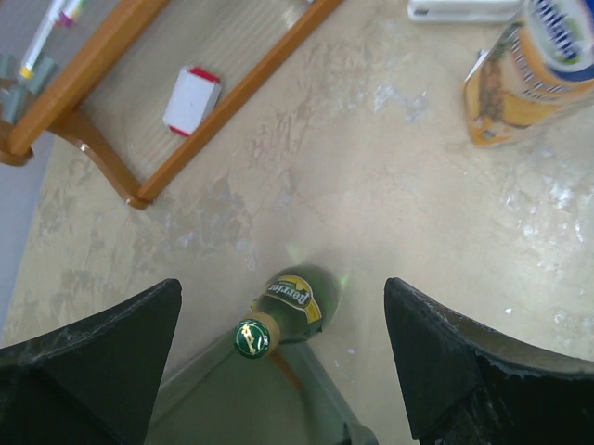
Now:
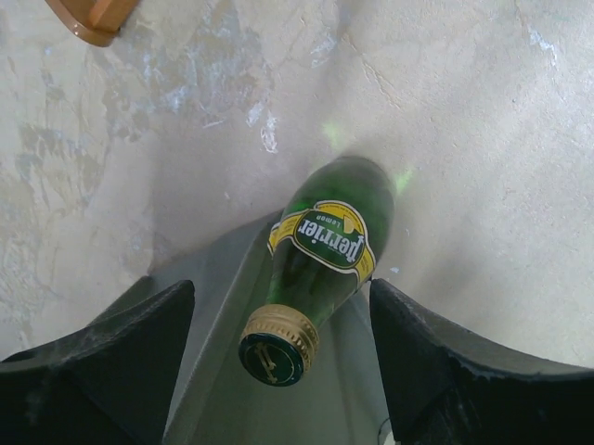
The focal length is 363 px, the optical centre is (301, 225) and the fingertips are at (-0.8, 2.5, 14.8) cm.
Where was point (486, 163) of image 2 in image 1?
[395, 260]
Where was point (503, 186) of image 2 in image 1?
[410, 274]
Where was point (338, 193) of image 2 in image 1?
[292, 273]
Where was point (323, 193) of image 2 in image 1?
[283, 274]
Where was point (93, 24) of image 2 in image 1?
[138, 196]
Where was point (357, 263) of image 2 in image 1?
[306, 307]
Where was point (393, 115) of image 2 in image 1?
[330, 236]
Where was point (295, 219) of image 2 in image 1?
[267, 287]
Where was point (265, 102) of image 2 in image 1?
[247, 236]
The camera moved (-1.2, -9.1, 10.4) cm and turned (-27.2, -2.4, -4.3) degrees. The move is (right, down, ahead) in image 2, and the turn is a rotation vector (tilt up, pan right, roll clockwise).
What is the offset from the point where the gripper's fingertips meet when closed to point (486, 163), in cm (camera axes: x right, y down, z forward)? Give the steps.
Match in image 1: (395, 260)
Lens distortion: small
With the camera's turn undone = (395, 260) rotated by (27.2, 2.4, 4.3) degrees = (422, 89)
Parallax in y = 89 - 163 = -74 px
Pixels from centre = 89 - 225 = -136 px
Depth = (focal length · move down - pixels from centre · move ahead) / parallax = (363 · (-9.1) - (-136) · 10.4) / (-74) = (-3303.3 - (-1414.4)) / (-74) = -1888.9 / (-74) = 25.5 cm
Right of the camera ≈ 13.2 cm
Down from the camera ≈ -4.4 cm
Offset = (right, down, depth) - fingertips = (13.2, -4.4, 25.5) - (-0.8, 2.5, 14.8) = (14.0, -6.9, 10.7) cm
Between the fingers? no
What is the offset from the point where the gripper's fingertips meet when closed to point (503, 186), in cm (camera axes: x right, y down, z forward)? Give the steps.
Match in image 1: (410, 274)
Lens distortion: small
With the camera's turn undone = (410, 274) rotated by (27.2, 2.4, 4.3) degrees = (435, 105)
Parallax in y = 105 - 186 = -81 px
Pixels from centre = 105 - 225 = -120 px
Depth = (focal length · move down - pixels from centre · move ahead) / parallax = (363 · (-9.1) - (-120) · 10.4) / (-81) = (-3303.3 - (-1248)) / (-81) = -2055.3 / (-81) = 25.4 cm
Right of the camera ≈ 14.4 cm
Down from the camera ≈ -2.7 cm
Offset = (right, down, depth) - fingertips = (14.4, -2.7, 25.4) - (-0.8, 2.5, 14.8) = (15.2, -5.2, 10.6) cm
Between the fingers? no
